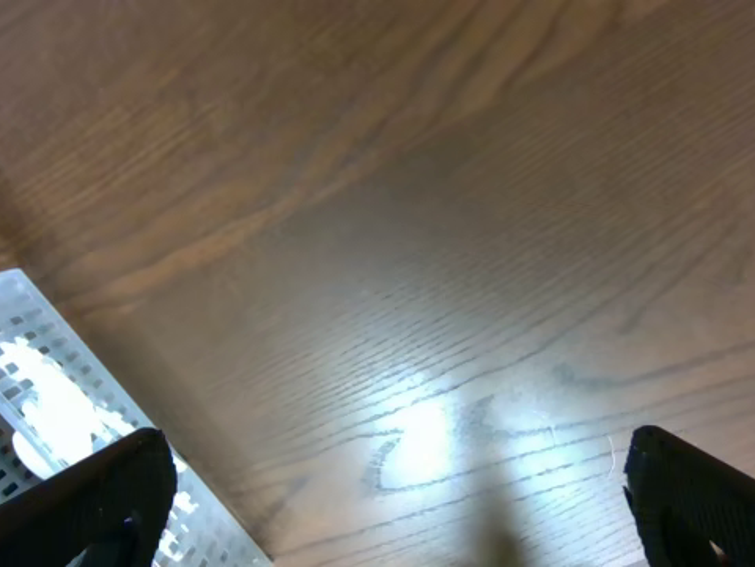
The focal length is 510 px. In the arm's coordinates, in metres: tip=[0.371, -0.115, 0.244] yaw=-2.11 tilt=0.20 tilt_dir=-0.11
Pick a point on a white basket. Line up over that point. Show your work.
White basket: pixel (5, 388)
Spot straight below the gripper: (424, 240)
Offset right in the image ~ -0.253 m
Offset up in the image ~ -0.083 m
Image right, in the arm's axes = (cos(yaw), sin(yaw)) = (cos(-2.11), sin(-2.11)) = (-0.513, -0.858)
Image up, in the arm's axes = (-sin(yaw), cos(yaw)) = (0.858, -0.513)
Move = offset right * image right + offset up * image up = -0.253 * (-0.513, -0.858) + (-0.083) * (0.858, -0.513) = (0.059, 0.260) m
New position = tip + move = (0.371, -0.115) + (0.059, 0.260) = (0.430, 0.145) m
Length of the move = sqrt(0.059**2 + 0.260**2) = 0.267 m
Lined up before moving (within 0.02 m)? 0.267 >= 0.02, so no
